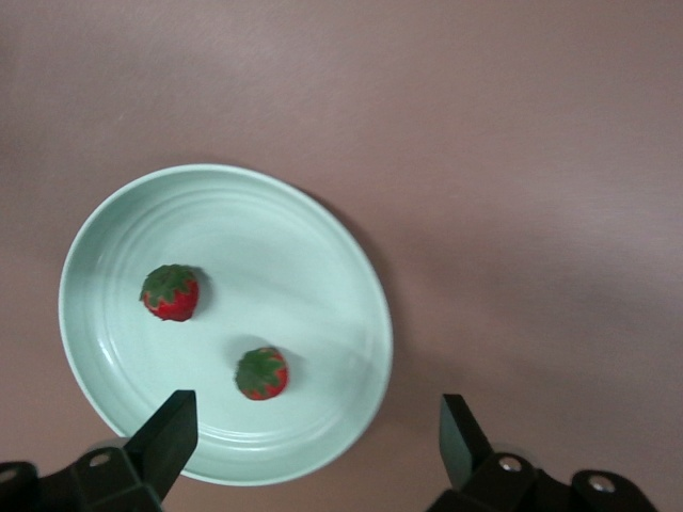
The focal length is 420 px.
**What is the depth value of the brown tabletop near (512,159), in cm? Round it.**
approx. 22 cm

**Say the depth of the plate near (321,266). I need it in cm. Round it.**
approx. 24 cm

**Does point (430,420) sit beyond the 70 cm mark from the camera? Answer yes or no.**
no

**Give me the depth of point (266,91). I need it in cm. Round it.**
approx. 23 cm

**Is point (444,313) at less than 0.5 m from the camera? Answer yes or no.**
yes

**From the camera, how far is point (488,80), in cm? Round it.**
approx. 22 cm

